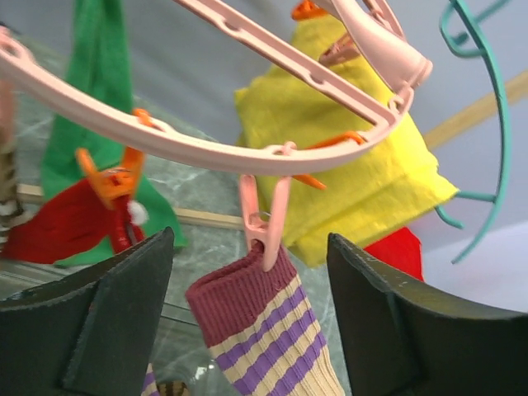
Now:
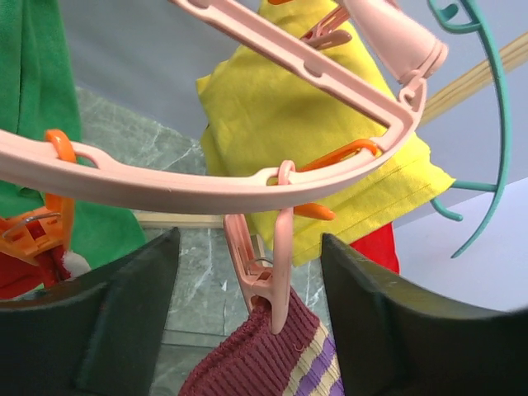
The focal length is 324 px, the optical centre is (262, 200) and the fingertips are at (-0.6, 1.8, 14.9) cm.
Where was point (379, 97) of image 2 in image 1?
[370, 102]
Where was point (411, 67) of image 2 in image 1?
[401, 79]
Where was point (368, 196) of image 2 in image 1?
[377, 201]
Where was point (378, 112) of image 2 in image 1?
[367, 113]
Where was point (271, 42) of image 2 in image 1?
[286, 57]
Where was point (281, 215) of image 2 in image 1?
[280, 181]
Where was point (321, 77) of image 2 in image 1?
[323, 84]
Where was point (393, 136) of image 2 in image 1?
[377, 131]
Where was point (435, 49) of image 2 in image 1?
[420, 64]
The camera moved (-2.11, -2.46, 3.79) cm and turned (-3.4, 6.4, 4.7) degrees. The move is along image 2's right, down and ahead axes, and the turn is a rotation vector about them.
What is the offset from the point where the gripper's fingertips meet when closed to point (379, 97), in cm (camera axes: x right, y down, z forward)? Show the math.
Same point in image 1: (370, 102)
Lens distortion: small
Without the rotation = (370, 102) rotated by (3.4, -6.4, -4.7) degrees = (324, 77)
Parallax in x = 324 - 379 = -55 px
Pixels from centre = 324 - 262 = 62 px
Depth = (focal length × move right - pixels from centre × move ahead) / parallax = (324 × (-2.11) - 62 × 3.79) / (-55) = (-683.64 - 234.98) / (-55) = -918.62 / (-55) = 16.7 cm
Right of the camera = (x - centre x) × depth / focal length = (379 - 262) × 16.7 / 324 = 6.0 cm
Down from the camera = (y - centre y) × depth / focal length = (97 - 200) × 16.7 / 324 = -5.3 cm
Offset = (right, down, depth) - fingertips = (6.0, -5.3, 16.7) - (-0.6, 1.8, 14.9) = (6.6, -7.1, 1.8) cm
Would closing now pinch that exact spot? no
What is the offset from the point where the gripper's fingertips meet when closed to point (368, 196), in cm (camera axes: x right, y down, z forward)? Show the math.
Same point in image 1: (377, 201)
Lens distortion: small
Without the rotation = (377, 201) rotated by (3.4, -6.4, -4.7) degrees = (337, 174)
Parallax in x = 337 - 368 = -31 px
Pixels from centre = 337 - 262 = 75 px
Depth = (focal length × move right - pixels from centre × move ahead) / parallax = (324 × (-2.11) - 75 × 3.79) / (-31) = (-683.64 - 284.25) / (-31) = -967.89 / (-31) = 31.2 cm
Right of the camera = (x - centre x) × depth / focal length = (368 - 262) × 31.2 / 324 = 10.2 cm
Down from the camera = (y - centre y) × depth / focal length = (196 - 200) × 31.2 / 324 = -0.4 cm
Offset = (right, down, depth) - fingertips = (10.2, -0.4, 31.2) - (-0.6, 1.8, 14.9) = (10.8, -2.2, 16.3) cm
Would closing now pinch that exact spot? no
